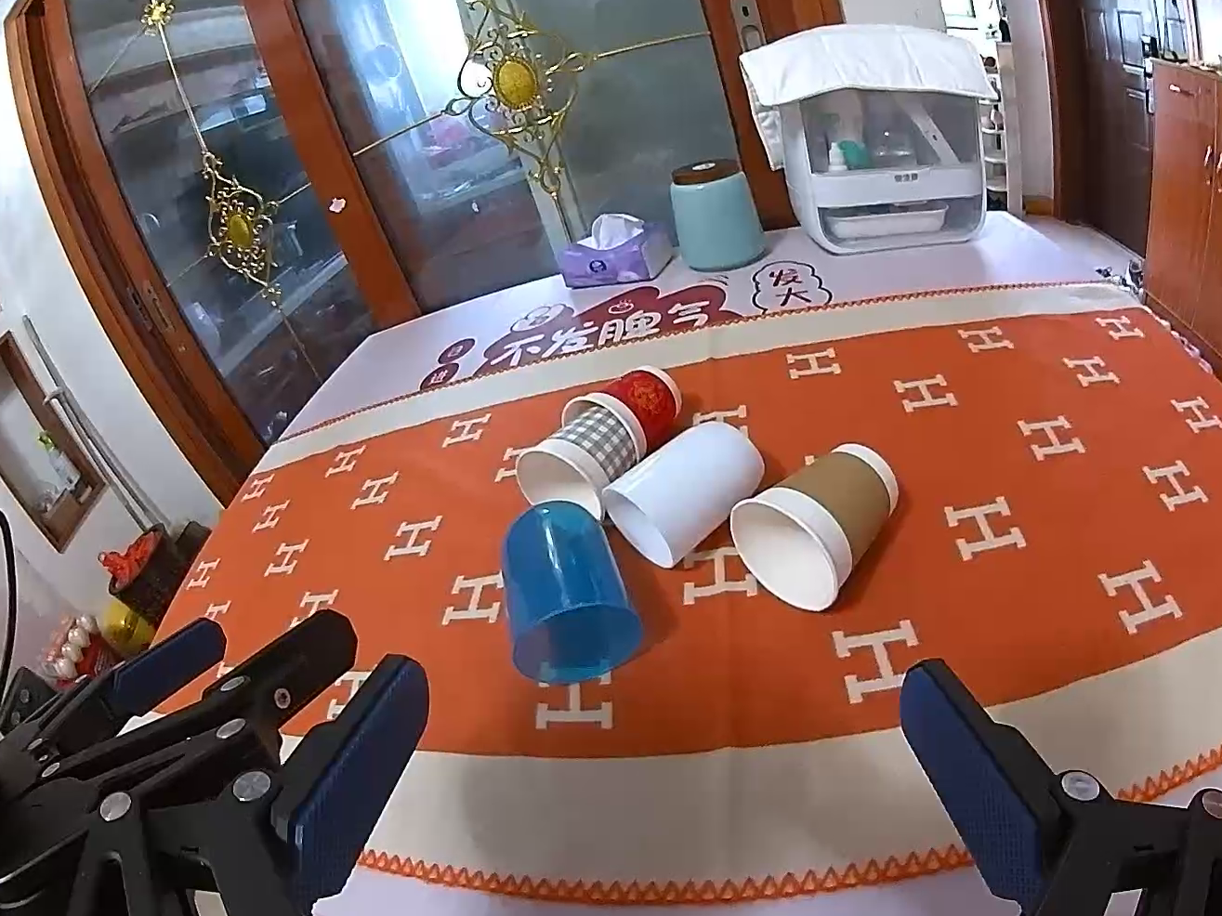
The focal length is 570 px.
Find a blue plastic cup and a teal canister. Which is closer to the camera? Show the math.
Blue plastic cup: at (574, 625), depth ≈ 29.3 cm
Teal canister: at (719, 231), depth ≈ 65.4 cm
Compare the depths: 29.3 < 65.4
Answer: blue plastic cup
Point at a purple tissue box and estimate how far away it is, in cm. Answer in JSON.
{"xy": [647, 253], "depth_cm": 70.6}
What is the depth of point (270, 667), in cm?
11.3
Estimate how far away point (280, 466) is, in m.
0.633
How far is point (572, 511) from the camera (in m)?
0.343
